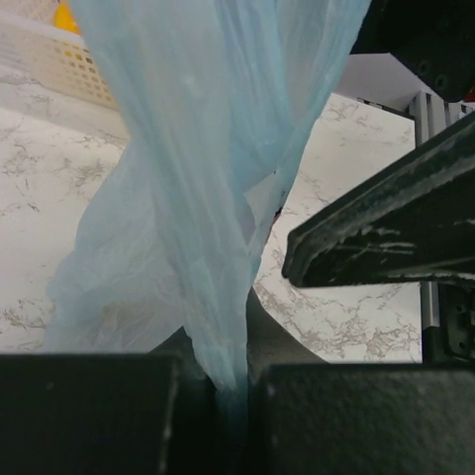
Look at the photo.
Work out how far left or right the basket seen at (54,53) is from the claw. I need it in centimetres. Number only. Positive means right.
-17.5
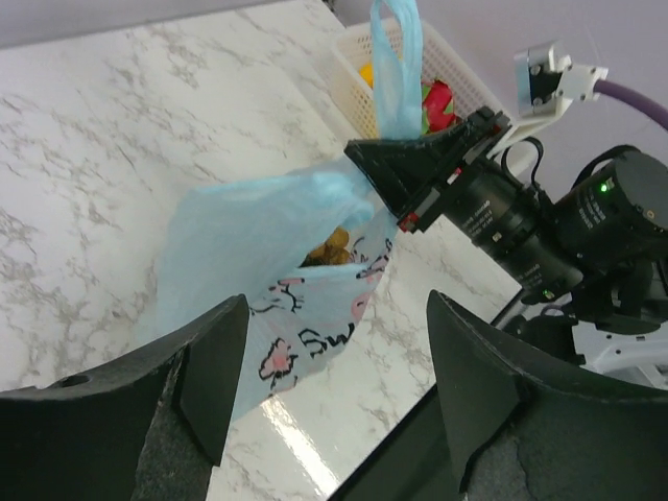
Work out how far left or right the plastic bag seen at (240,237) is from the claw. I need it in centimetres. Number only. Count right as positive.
-7.4
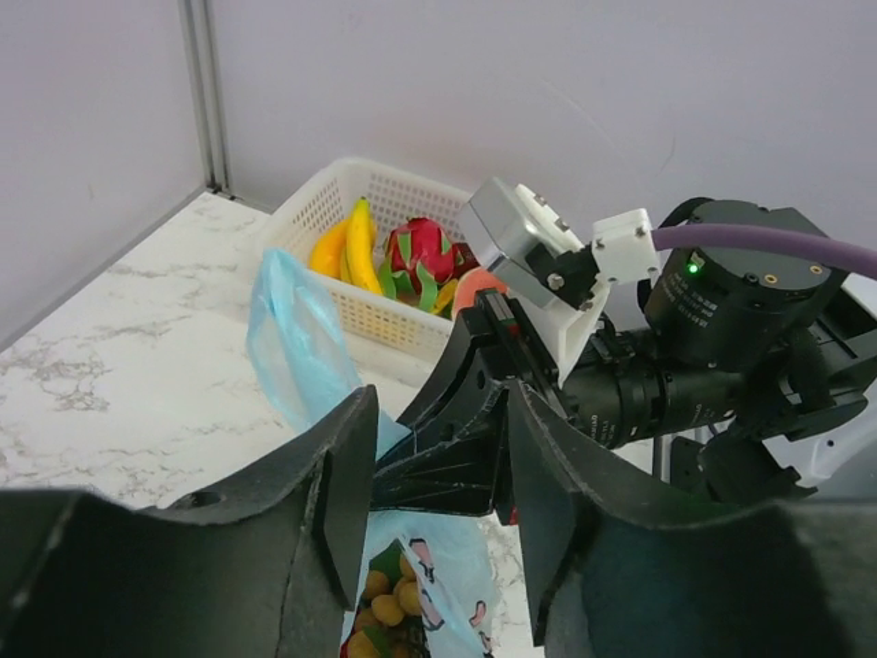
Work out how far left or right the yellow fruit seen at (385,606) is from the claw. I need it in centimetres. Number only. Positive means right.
-4.2
